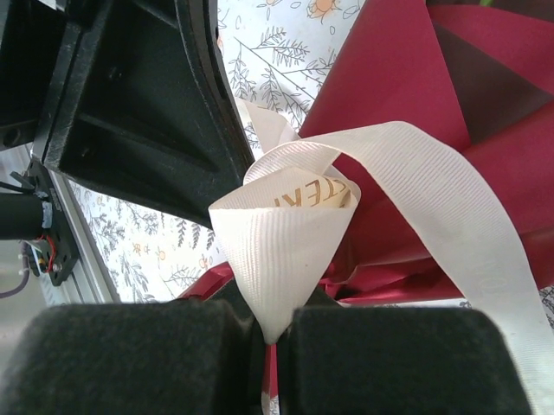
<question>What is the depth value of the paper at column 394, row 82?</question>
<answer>The camera is 0.152 metres from the paper at column 394, row 82.</answer>
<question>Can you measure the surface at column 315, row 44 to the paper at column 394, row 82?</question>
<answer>Around 0.096 metres, point to point.</answer>
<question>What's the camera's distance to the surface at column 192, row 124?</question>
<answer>I'd say 0.121 metres.</answer>
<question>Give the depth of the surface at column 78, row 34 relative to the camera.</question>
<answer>0.096 metres.</answer>
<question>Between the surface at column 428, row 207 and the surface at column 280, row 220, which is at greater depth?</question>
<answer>The surface at column 428, row 207, it's more distant.</answer>
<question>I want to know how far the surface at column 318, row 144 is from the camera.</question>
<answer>About 0.107 metres.</answer>
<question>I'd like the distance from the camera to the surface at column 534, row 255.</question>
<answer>0.112 metres or so.</answer>
